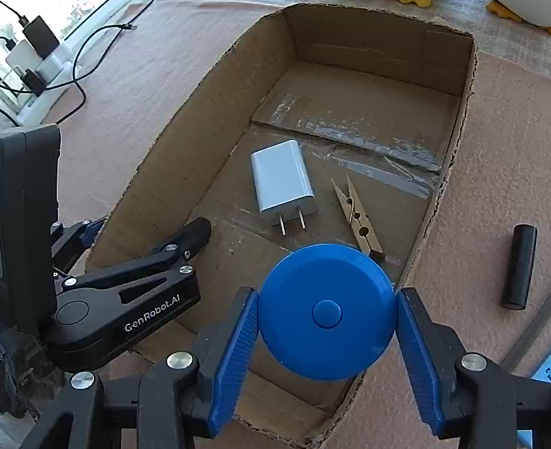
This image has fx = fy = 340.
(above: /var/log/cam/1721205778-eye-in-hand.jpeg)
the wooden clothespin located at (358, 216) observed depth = 20.4 cm
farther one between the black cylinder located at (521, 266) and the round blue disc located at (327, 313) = the black cylinder
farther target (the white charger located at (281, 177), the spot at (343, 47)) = the spot at (343, 47)
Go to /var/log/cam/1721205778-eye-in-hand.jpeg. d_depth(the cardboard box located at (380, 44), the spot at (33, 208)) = 11.9 cm
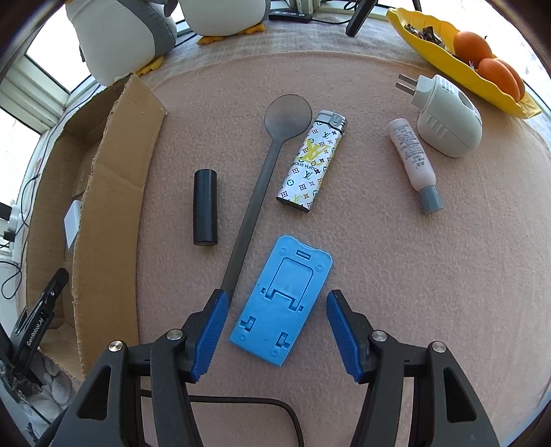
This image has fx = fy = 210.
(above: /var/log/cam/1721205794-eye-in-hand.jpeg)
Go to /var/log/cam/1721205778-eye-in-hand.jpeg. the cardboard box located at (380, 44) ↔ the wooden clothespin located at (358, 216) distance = 13.9 cm
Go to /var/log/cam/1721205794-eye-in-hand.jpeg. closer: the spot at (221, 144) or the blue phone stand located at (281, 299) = the blue phone stand located at (281, 299)
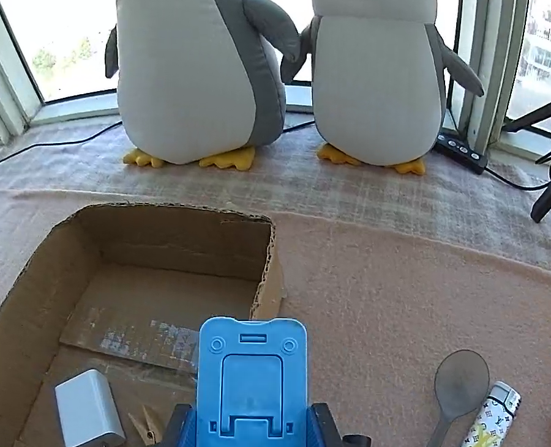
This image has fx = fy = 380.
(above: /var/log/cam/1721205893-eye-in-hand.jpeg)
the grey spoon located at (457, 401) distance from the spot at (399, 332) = 6.0 cm
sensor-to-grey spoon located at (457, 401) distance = 18.7 cm
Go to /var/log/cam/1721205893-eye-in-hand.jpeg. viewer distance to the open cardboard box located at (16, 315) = 20.8 cm
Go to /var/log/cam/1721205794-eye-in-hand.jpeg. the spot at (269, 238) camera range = 13.5 cm
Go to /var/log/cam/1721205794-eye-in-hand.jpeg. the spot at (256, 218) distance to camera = 13.6 cm
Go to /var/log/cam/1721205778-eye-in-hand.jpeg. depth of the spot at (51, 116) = 40.6 cm
